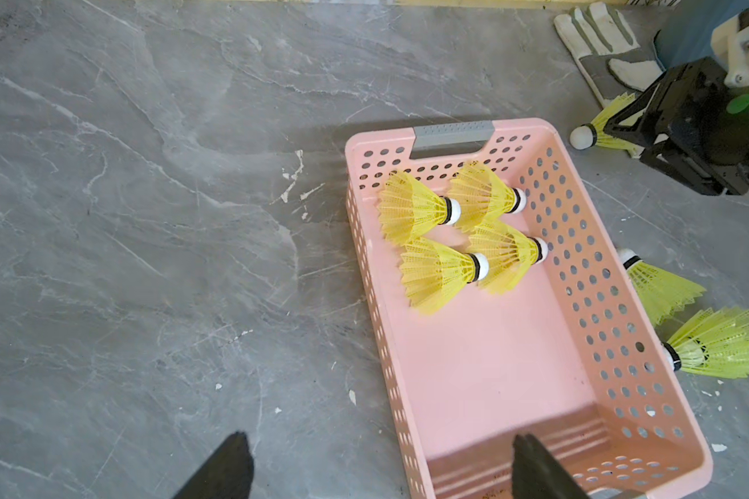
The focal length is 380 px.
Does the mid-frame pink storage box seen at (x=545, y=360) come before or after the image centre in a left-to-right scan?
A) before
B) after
B
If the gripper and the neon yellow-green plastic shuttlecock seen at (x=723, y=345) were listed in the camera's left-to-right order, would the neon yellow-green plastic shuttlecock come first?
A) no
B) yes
A
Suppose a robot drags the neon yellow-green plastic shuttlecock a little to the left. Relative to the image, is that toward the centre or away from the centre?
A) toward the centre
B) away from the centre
A
